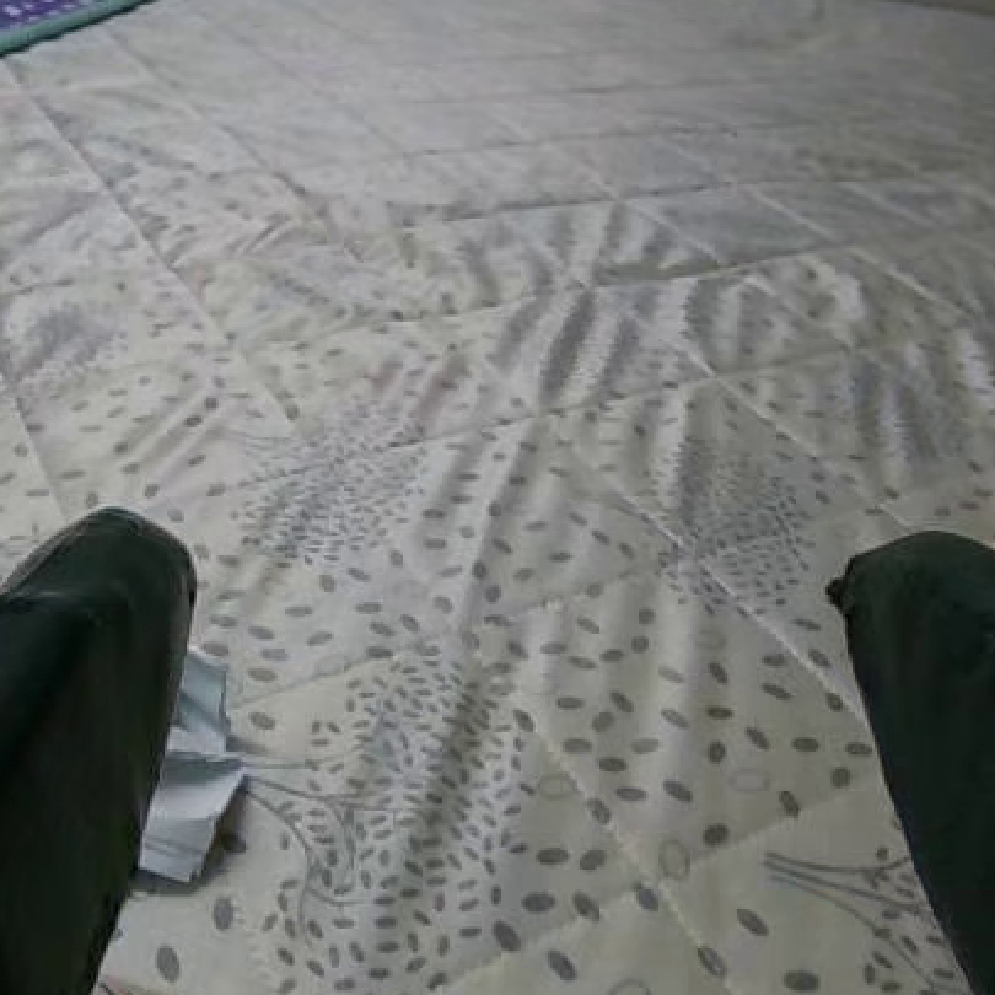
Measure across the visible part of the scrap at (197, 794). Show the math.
Actual size ≈ 5.8 cm
Endpoints: (177, 881), (225, 675)
Apparent size = √((225 - 177)² + (881 - 675)²) = 212 px
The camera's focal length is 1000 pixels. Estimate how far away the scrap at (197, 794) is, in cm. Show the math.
Depth = focal length × actual size / apparent size = 1000 × 5.8 / 212 = 27.4 cm
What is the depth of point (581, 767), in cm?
29.8
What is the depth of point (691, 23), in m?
1.016
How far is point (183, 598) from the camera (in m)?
0.099
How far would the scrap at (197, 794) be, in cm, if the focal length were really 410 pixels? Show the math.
Depth = focal length × actual size / apparent size = 410 × 5.8 / 212 = 11.2 cm
